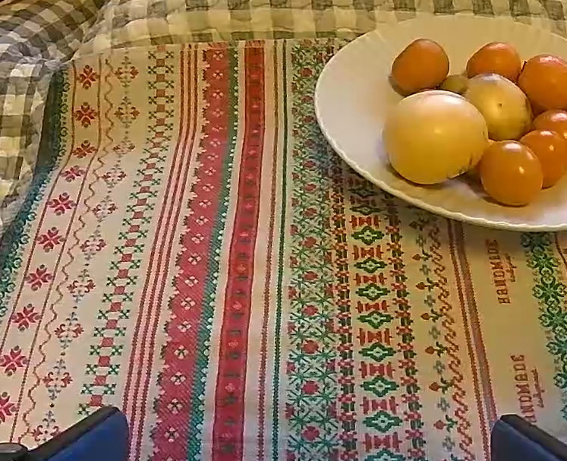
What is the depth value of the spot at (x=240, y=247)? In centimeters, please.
~31.7 cm
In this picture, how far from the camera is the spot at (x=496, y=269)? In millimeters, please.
~285 mm
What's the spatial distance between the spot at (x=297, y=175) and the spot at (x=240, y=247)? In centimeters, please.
~6.5 cm
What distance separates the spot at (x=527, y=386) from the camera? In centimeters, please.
~24.0 cm
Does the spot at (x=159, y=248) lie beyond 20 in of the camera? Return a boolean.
False
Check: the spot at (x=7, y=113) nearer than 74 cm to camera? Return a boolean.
True
